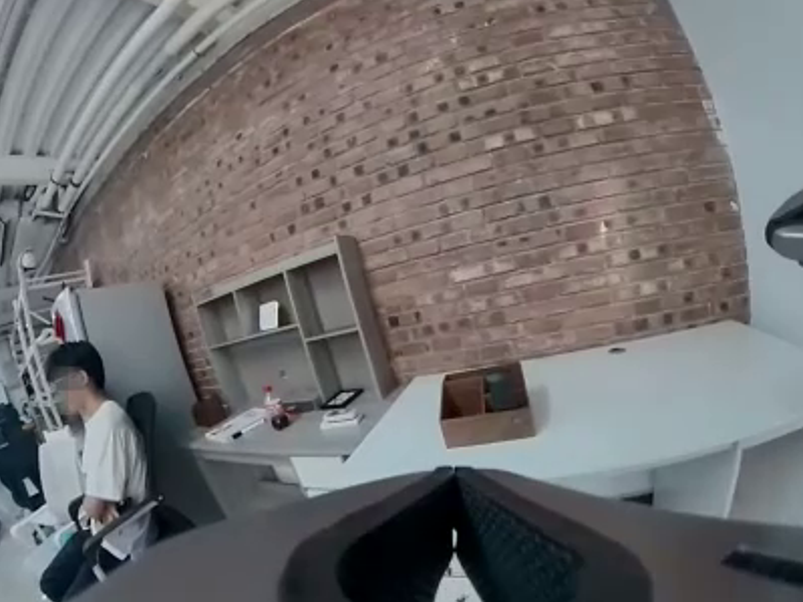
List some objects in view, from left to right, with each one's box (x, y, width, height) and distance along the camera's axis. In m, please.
- grey shelf unit: [197, 238, 199, 171]; 1.213 m
- white card: [260, 302, 20, 28]; 1.176 m
- white book: [322, 411, 42, 18]; 0.905 m
- brown cardboard box: [441, 362, 94, 87]; 0.612 m

